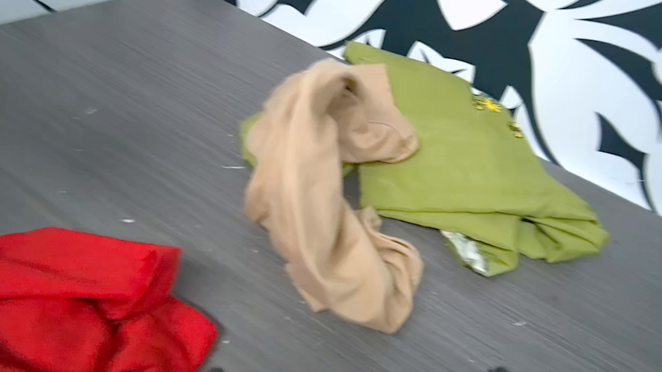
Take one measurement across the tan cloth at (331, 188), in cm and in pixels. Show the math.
Real size: about 19.1 cm
Opposite edges: (326, 60), (336, 313)
Apparent size = sqrt((336 - 326)^2 + (313 - 60)^2) = 253 px
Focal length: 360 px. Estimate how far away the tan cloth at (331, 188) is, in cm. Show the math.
Depth = focal length * real size / apparent size = 360 * 19.1 / 253 = 27.2 cm
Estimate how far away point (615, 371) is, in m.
0.32
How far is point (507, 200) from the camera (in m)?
0.38
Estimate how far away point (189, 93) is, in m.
0.48
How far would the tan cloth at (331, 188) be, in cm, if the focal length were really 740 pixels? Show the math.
Depth = focal length * real size / apparent size = 740 * 19.1 / 253 = 55.9 cm
